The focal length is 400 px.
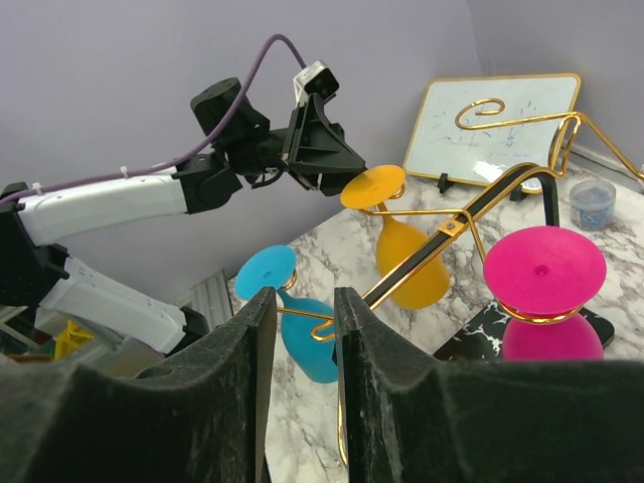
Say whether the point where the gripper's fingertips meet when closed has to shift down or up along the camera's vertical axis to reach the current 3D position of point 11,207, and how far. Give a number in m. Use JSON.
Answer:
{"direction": "up", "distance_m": 0.057}

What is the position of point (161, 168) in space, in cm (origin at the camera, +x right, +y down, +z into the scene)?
(-20.8, -9.6, 50.6)

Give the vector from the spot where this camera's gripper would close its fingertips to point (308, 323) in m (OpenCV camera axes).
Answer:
(-0.010, 0.071, 0.293)

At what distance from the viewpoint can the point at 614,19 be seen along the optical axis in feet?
1.81

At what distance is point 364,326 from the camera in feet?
0.33

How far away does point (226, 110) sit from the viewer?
0.43 meters

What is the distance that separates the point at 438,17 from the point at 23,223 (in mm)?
796

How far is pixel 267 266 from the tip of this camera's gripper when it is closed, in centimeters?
28.2

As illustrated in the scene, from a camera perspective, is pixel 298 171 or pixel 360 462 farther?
pixel 298 171

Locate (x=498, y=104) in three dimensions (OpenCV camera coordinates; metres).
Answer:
(0.330, -0.263, 0.743)

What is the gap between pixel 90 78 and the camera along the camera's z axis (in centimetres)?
65.2

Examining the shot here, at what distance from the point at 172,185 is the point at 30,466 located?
0.50 metres

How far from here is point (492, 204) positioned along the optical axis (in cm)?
34.7

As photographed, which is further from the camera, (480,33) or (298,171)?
(480,33)

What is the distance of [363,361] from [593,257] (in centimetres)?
24.8

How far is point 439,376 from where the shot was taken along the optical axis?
36 millimetres

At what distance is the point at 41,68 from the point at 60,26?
74 millimetres

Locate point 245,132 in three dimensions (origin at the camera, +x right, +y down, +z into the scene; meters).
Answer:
(-0.091, -0.129, 0.459)

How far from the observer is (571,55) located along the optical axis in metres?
0.65

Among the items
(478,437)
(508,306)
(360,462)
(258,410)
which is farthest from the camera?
(508,306)

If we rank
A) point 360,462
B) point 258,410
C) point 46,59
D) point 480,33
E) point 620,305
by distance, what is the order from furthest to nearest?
point 480,33, point 46,59, point 620,305, point 258,410, point 360,462

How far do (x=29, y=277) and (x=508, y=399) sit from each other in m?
0.56

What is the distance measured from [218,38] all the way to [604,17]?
598mm

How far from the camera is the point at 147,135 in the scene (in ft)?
2.40

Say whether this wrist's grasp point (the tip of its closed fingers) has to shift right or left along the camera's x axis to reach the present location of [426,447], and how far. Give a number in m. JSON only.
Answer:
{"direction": "right", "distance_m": 0.018}

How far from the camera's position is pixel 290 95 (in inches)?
30.56
